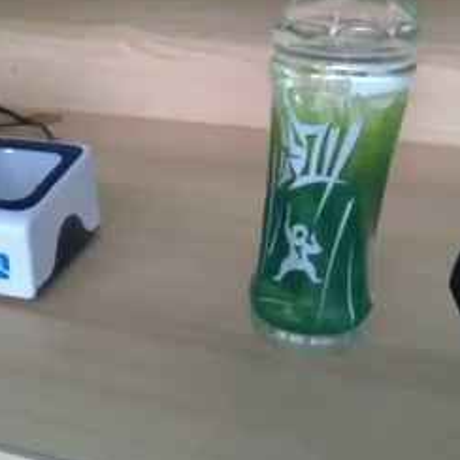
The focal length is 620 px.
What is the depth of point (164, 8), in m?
0.643
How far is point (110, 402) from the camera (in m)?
0.319
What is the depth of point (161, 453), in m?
0.292
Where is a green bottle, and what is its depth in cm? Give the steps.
Position in the image: (328, 202)
Endpoints: (270, 143), (392, 154)
Size in the image = √((392 - 270)² + (154 - 143)²) = 122 px
Physical size ≈ 5.6 cm
Distance from the camera = focal length · physical size / size in the image = 620 · 5.6 / 122 = 28.5 cm
